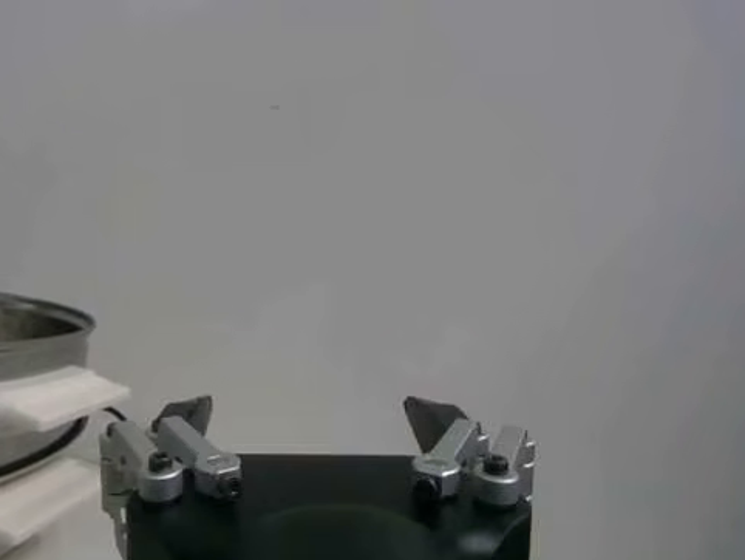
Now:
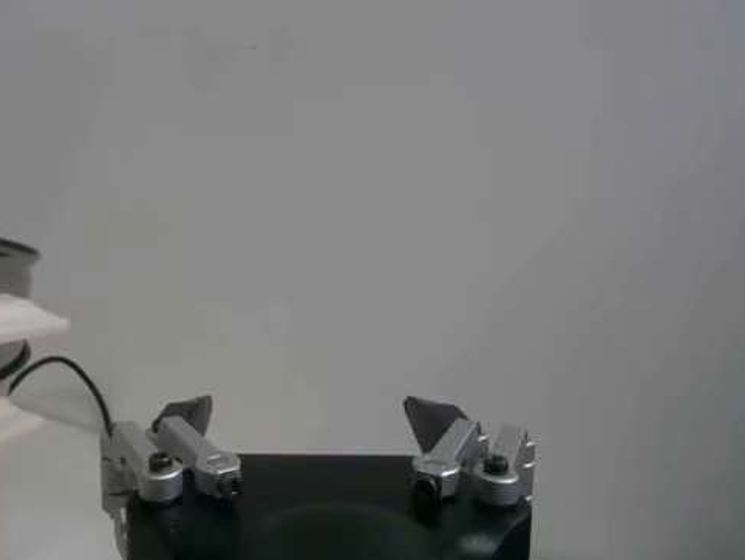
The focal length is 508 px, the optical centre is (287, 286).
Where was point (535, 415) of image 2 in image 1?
[570, 449]
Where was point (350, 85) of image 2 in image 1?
[371, 136]
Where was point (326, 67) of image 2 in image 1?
[348, 120]
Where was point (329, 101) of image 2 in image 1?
[353, 151]
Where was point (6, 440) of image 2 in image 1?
[79, 502]
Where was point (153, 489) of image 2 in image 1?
on the gripper
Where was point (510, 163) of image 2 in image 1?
[531, 204]
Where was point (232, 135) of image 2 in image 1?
[261, 187]
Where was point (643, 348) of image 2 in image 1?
[676, 380]
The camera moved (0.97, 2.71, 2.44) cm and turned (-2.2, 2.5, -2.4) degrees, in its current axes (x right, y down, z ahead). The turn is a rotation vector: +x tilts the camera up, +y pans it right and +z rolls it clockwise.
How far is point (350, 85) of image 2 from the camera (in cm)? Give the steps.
Match in image 1: (371, 136)
Lens distortion: small
Corrected for the turn = (371, 136) rotated by (2.2, -2.5, 2.4) degrees = (356, 119)
Disparity in y = 119 - 85 = 34 px
Pixels from centre = 119 - 286 = -167 px
Depth = (focal length * move down - pixels from centre * move ahead) / disparity = (508 * 2.71 - (-167) * 2.44) / 34 = (1376.68 - (-407.48)) / 34 = 1784.16 / 34 = 52.5 cm
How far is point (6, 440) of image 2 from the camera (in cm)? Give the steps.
Match in image 1: (79, 502)
Lens distortion: small
Corrected for the turn = (79, 502) rotated by (2.2, -2.5, 2.4) degrees = (47, 474)
Disparity in x = 47 - 6 = 41 px
Pixels from centre = 47 - 287 = -240 px
Depth = (focal length * move right - pixels from centre * move ahead) / disparity = (508 * 0.97 - (-240) * 2.44) / 41 = (492.76 - (-585.6)) / 41 = 1078.36 / 41 = 26.3 cm
